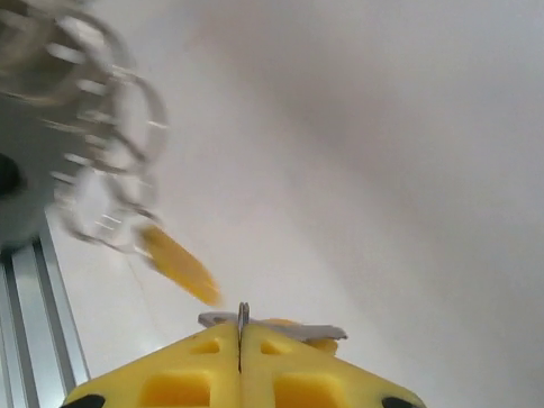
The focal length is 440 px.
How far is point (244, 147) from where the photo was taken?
346 millimetres

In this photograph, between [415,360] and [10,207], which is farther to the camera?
[10,207]

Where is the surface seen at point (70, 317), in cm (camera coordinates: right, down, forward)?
(-14.7, 8.2, 31.1)

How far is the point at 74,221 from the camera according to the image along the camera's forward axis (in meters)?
0.358

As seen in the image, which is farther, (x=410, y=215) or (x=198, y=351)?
(x=410, y=215)

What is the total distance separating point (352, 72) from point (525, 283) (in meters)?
0.195

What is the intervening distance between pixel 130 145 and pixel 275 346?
0.323 meters

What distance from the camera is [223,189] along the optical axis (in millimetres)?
331

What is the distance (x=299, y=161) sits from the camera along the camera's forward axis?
0.325 metres

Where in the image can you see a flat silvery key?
(300,331)

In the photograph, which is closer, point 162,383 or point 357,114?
point 162,383

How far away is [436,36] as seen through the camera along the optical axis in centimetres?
34.7

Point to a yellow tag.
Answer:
(178, 263)

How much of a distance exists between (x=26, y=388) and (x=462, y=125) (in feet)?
1.136

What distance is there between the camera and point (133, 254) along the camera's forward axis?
32.4cm

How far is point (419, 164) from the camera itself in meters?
0.296

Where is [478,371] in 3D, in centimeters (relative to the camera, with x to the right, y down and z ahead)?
(10.2, 8.3, 23.0)

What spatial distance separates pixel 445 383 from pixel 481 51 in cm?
23.2

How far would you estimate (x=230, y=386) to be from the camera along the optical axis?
6.8 centimetres
